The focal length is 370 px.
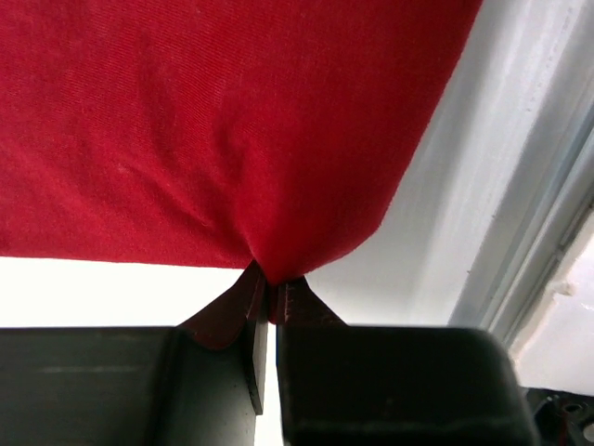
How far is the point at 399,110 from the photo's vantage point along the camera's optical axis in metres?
0.108

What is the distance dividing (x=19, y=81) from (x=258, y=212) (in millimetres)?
90

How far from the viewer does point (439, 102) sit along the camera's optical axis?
0.361 feet

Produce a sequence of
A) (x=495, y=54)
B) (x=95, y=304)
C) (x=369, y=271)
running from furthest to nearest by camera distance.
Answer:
(x=95, y=304) > (x=369, y=271) > (x=495, y=54)

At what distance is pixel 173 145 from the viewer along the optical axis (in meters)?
0.125

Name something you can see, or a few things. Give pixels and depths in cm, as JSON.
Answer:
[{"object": "grey rail", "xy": [548, 242], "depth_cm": 13.3}, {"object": "red t-shirt", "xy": [205, 130], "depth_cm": 11.9}]

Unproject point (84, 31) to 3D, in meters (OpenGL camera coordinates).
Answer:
(-0.062, 0.059, -0.109)

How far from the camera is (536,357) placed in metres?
0.160

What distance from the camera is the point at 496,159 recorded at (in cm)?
11.8

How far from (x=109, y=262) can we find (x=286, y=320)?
11.3cm

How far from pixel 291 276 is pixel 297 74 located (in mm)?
67

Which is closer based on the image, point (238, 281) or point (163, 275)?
point (238, 281)

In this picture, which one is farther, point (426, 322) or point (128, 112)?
point (426, 322)

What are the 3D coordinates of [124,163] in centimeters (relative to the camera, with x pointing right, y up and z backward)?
(-6.0, 2.3, -13.2)

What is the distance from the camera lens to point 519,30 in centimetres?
9.7

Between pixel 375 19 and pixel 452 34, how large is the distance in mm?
21

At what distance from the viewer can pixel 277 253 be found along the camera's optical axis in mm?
132

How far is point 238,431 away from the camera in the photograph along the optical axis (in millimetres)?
82
